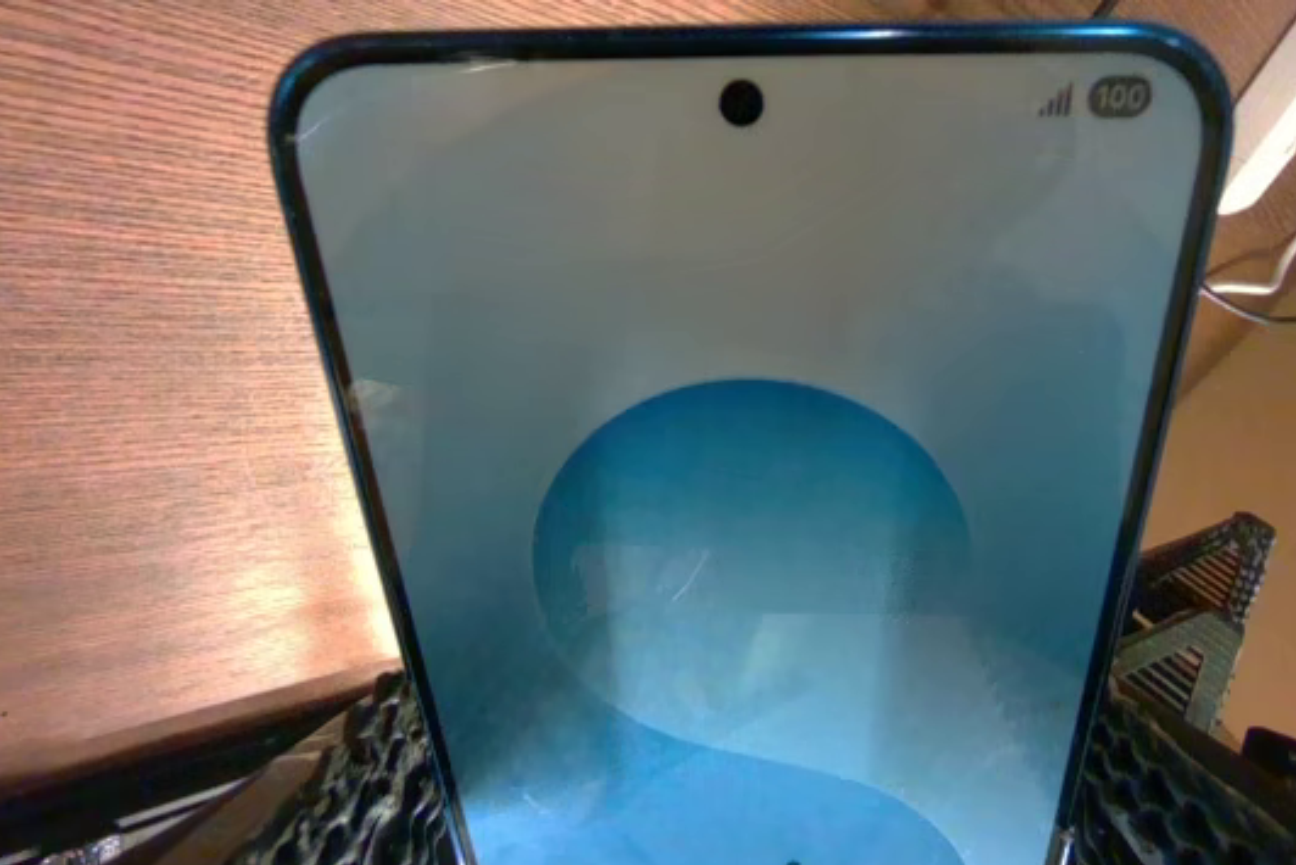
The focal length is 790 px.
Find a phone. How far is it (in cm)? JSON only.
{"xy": [749, 278], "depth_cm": 7.0}
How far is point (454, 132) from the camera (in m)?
0.07
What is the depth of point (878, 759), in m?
0.09
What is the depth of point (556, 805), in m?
0.10
